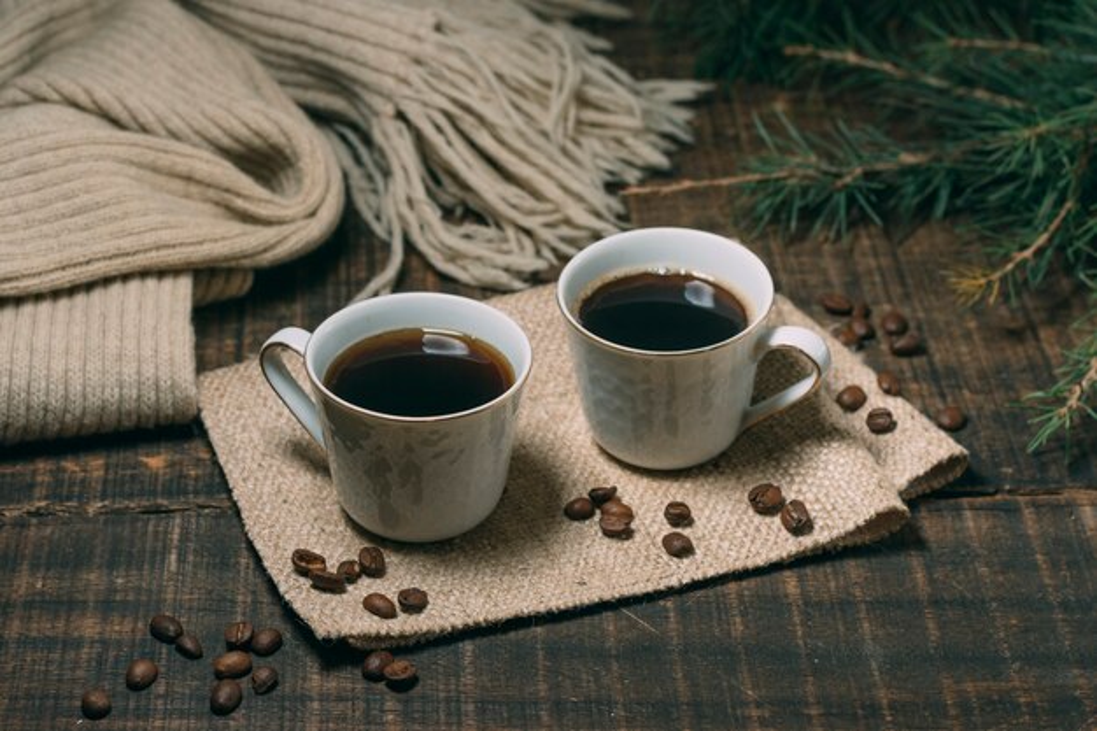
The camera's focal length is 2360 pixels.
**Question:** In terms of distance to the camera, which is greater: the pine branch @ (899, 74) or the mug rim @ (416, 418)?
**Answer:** pine branch

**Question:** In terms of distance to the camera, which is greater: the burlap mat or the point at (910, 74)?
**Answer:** point at (910, 74)

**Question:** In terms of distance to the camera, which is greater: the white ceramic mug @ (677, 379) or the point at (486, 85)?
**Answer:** point at (486, 85)

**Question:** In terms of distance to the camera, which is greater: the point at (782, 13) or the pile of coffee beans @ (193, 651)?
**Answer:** point at (782, 13)

